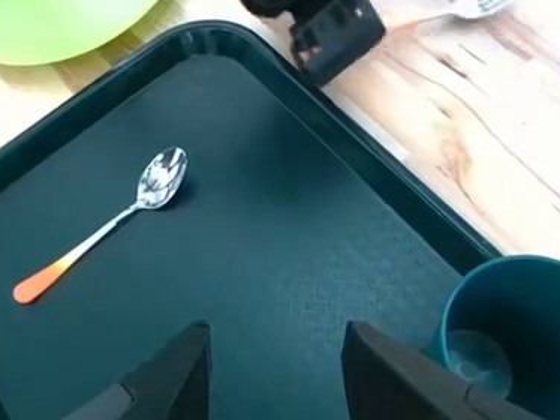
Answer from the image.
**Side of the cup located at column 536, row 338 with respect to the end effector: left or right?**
Right

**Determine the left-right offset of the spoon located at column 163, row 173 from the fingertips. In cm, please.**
Left by 6.7 cm

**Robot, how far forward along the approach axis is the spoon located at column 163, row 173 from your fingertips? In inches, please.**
Roughly 11.8 in

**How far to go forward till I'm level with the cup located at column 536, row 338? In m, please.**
Roughly 0.153 m

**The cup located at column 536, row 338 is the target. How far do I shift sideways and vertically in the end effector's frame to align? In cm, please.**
Right by 16.5 cm; down by 8.4 cm

